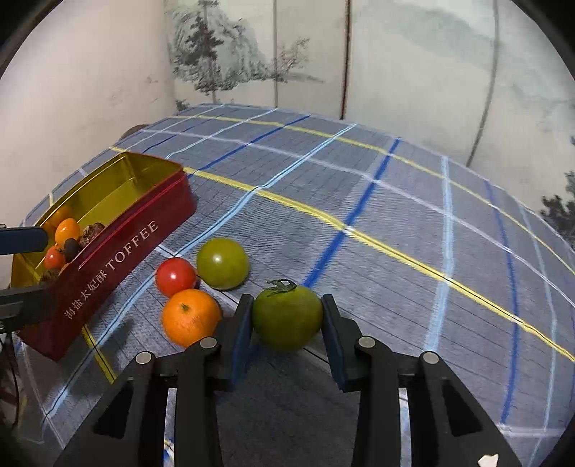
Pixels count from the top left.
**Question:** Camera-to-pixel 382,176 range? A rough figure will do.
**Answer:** 26 centimeters

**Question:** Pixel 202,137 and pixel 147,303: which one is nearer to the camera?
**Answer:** Pixel 147,303

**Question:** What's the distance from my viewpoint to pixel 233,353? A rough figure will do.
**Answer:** 7 centimeters

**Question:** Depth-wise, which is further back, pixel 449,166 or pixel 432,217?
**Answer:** Pixel 449,166

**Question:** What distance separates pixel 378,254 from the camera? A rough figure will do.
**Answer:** 17 centimeters

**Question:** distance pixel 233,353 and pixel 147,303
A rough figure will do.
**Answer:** 11 centimeters

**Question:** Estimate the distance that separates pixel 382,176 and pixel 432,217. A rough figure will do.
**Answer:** 9 centimeters

